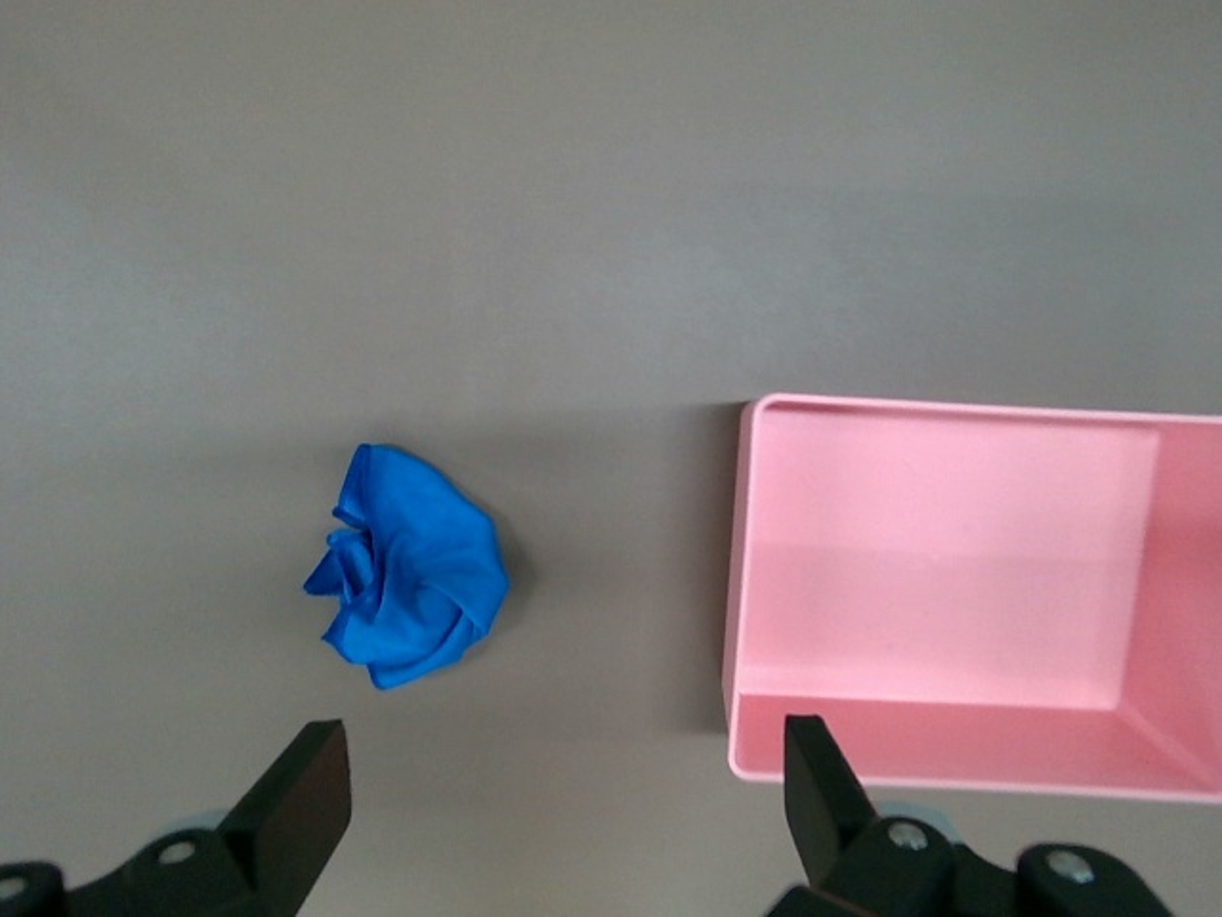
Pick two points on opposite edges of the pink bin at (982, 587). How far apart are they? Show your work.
Actual span ≈ 25.7 cm
Edge pixels: (970, 785), (989, 408)
Span in pixels = √((989 − 970)² + (785 − 408)²) = 377 px
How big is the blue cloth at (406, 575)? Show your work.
Actual span ≈ 14.3 cm
Edge pixels: (367, 665), (448, 482)
Span in pixels = √((448 − 367)² + (665 − 482)²) = 200 px
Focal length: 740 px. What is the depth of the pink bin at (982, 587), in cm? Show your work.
Distance = focal length × actual span / span in pixels = 740 × 25.7 / 377 = 50.4 cm
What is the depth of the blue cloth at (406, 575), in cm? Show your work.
Distance = focal length × actual span / span in pixels = 740 × 14.3 / 200 = 52.9 cm
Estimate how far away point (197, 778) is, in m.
0.581
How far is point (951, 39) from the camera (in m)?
0.497
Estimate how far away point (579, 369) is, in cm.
53.2
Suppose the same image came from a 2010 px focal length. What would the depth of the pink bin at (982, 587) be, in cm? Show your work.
Distance = focal length × actual span / span in pixels = 2010 × 25.7 / 377 = 137.0 cm
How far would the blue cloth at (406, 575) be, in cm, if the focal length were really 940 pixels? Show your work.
Distance = focal length × actual span / span in pixels = 940 × 14.3 / 200 = 67.2 cm
